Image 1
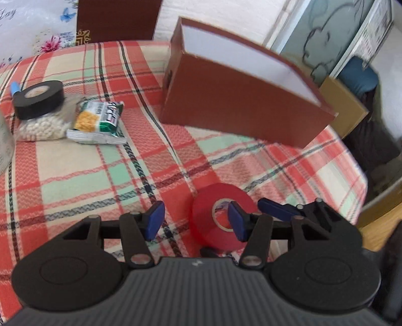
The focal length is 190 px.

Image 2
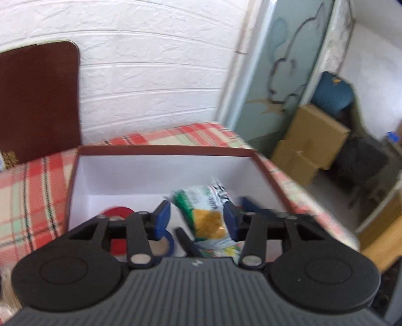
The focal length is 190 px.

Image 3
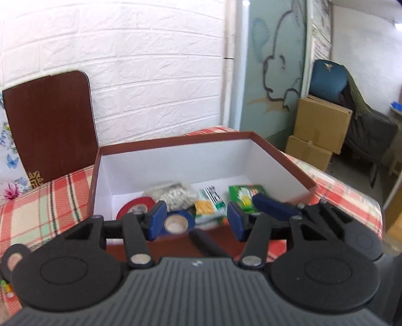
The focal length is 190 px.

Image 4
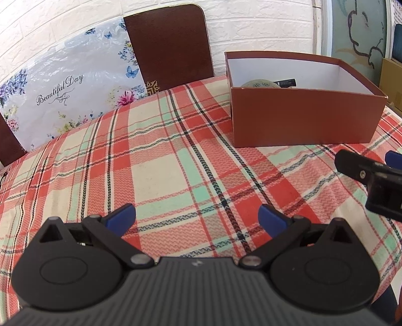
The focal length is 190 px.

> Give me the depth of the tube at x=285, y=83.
Around 298 mm.
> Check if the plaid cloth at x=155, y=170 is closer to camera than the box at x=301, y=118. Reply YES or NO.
NO.
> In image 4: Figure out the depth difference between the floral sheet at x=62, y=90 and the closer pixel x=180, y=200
Depth difference is 142 mm.
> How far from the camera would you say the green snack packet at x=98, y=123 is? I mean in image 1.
It's 168 mm away.
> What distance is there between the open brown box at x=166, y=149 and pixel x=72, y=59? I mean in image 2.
248 mm
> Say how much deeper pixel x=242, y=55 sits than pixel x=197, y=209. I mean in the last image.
105 mm.
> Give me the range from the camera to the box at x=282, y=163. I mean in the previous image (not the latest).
The camera is 282 mm from the box at x=282, y=163.
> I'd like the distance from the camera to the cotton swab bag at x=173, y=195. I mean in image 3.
Depth: 274 mm.
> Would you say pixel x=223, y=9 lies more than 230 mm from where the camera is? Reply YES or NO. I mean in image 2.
YES.
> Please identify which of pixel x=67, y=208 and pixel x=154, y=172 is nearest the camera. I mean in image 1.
That's pixel x=67, y=208.
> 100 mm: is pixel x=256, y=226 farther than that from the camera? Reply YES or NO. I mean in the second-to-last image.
NO.
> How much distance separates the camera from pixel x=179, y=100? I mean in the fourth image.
Its depth is about 410 mm.
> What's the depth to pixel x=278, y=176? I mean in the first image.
It's 246 mm away.
